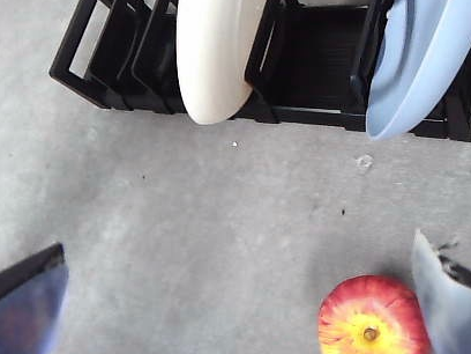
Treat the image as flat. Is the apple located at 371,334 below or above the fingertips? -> The apple located at 371,334 appears below the fingertips in the image.
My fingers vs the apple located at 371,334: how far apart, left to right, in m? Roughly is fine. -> About 0.08 m right, I think.
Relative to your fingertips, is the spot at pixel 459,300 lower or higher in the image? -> In the image, the spot at pixel 459,300 appears lower than the fingertips.
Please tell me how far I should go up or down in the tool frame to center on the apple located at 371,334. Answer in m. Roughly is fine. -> Go 0.14 m down.
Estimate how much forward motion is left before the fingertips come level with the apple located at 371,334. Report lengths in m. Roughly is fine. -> 0.14 m ahead.
